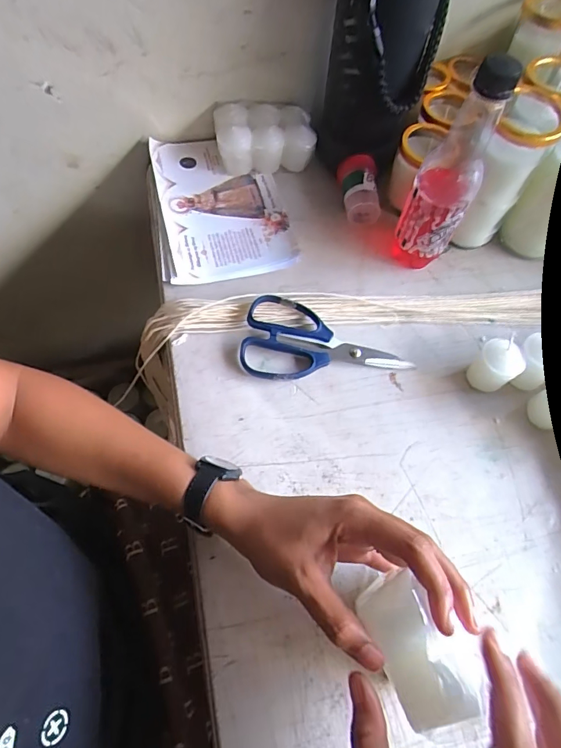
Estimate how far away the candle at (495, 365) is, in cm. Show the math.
Opposite edges: (468, 382), (518, 347)
Actual span parallel to the image plane ≈ 5.8 cm
Span in the image = sqrt((518 - 468)^2 + (382 - 347)^2) = 61 px
Focal length ≈ 440 px
Depth = focal length * actual span / span in the image = 440 * 5.8 / 61 = 41.8 cm
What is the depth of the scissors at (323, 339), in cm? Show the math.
Opposite edges: (247, 324), (413, 366)
Actual span parallel to the image plane ≈ 16.6 cm
Span in the image = sqrt((413 - 247)^2 + (366 - 324)^2) = 171 px
Depth = focal length * actual span / span in the image = 440 * 16.6 / 171 = 42.7 cm
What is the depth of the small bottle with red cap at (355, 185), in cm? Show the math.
Opposite edges: (354, 155), (361, 224)
Actual span parallel to the image plane ≈ 8.0 cm
Span in the image = sqrt((361 - 354)^2 + (224 - 155)^2) = 69 px
Depth = focal length * actual span / span in the image = 440 * 8.0 / 69 = 51.0 cm
